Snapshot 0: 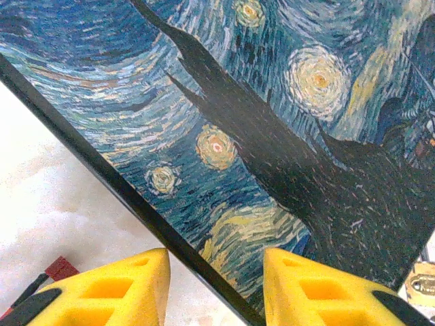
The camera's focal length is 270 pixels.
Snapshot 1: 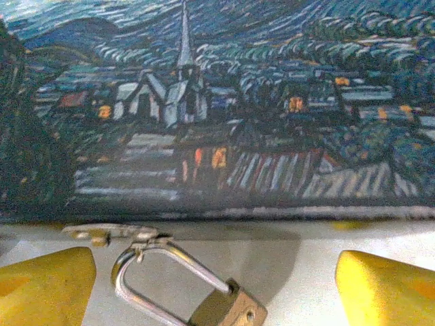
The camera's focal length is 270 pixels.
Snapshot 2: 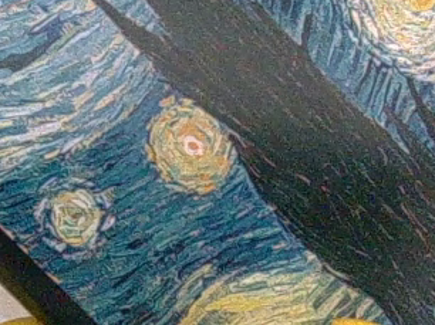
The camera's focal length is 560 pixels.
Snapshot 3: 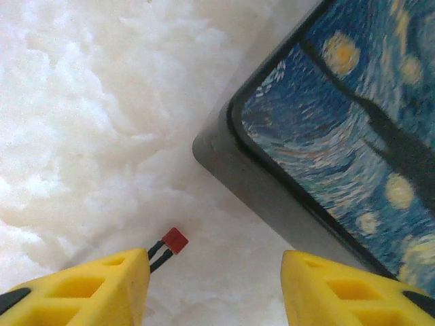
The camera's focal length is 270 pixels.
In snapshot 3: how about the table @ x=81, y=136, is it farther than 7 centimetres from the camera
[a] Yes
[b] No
[a]
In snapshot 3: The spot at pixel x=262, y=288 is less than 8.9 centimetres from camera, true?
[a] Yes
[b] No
[b]
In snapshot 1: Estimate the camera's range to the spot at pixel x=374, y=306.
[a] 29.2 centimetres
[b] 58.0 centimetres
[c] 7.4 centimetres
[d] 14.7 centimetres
[c]
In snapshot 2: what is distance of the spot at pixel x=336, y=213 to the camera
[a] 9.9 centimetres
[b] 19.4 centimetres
[a]
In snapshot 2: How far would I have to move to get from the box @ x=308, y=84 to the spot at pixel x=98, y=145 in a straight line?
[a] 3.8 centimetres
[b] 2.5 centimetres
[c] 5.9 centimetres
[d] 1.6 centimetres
[a]
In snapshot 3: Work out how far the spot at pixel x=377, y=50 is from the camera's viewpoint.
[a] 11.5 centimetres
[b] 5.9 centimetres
[a]
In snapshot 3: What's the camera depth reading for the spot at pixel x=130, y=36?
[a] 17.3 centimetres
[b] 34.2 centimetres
[a]
